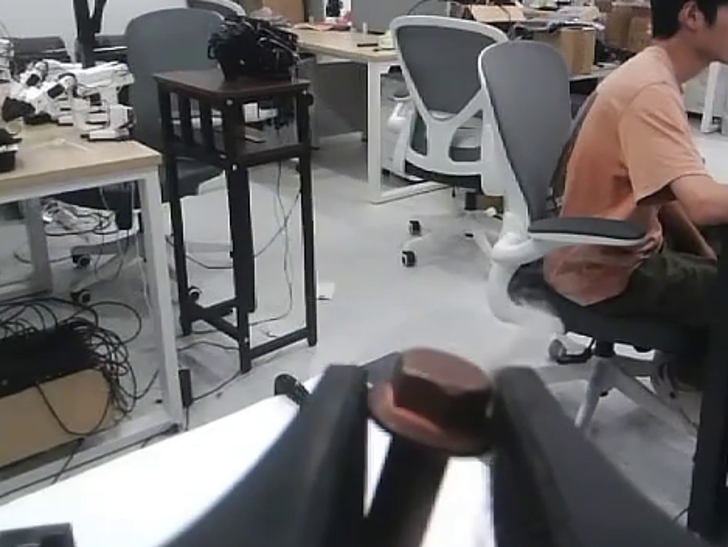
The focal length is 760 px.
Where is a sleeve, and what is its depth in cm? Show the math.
Pixel: (660, 153)
Endpoints: (622, 152), (687, 128)
Span in the image = sqrt((687 - 622)^2 + (152 - 128)^2) = 69 px
Real span: about 13.8 cm
Distance = focal length * real span / span in the image = 760 * 13.8 / 69 = 152.0 cm
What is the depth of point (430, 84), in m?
2.77
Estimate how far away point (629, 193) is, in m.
1.63
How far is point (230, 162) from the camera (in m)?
2.08
